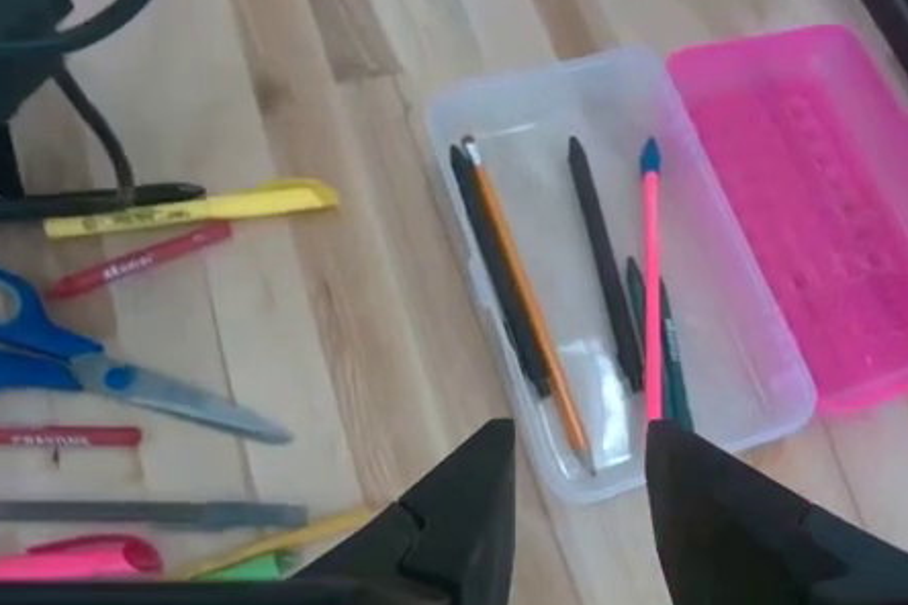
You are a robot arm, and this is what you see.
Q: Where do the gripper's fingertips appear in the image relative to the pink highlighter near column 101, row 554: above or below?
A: Above.
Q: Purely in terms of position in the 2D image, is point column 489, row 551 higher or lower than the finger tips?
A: Lower.
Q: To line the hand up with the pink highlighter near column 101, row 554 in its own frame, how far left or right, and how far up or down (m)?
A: 0.182m to the left, 0.125m down.
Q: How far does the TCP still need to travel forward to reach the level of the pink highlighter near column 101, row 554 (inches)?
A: 4.9in.
